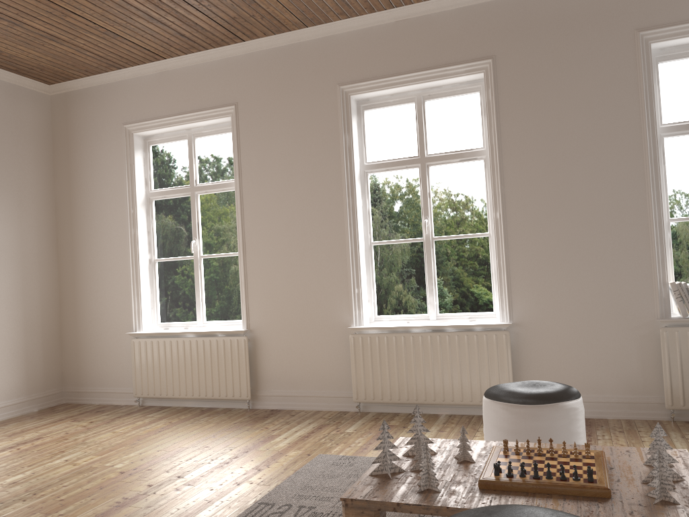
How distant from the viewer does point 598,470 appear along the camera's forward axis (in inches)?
83.3

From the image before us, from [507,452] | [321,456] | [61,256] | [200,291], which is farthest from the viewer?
[61,256]

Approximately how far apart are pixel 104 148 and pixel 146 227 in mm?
848

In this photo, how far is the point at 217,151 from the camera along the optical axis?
5449 millimetres

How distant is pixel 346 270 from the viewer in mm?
4765

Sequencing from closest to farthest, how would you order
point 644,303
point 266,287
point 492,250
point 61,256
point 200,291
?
point 644,303 < point 492,250 < point 266,287 < point 200,291 < point 61,256

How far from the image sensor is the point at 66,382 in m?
5.80

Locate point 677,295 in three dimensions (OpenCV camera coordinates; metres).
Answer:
(2.19, 0.24, 3.91)

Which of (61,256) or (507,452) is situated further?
(61,256)

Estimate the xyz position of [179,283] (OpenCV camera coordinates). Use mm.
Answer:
(-1547, 236, 5590)

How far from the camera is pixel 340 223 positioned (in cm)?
479

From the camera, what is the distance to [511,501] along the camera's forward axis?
6.45 ft

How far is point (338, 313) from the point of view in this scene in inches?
189

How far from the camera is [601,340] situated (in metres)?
4.09

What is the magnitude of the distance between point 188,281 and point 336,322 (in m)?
1.62

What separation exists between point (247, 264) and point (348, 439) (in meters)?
1.84

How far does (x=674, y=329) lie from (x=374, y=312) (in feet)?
7.05

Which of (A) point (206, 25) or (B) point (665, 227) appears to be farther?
(A) point (206, 25)

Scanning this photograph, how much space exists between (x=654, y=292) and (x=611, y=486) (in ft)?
7.59

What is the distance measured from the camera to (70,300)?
5.79 metres

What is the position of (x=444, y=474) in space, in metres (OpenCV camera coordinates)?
(0.38, 0.82, 2.26)

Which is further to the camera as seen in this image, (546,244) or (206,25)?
(206,25)

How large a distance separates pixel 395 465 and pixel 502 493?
17.3 inches
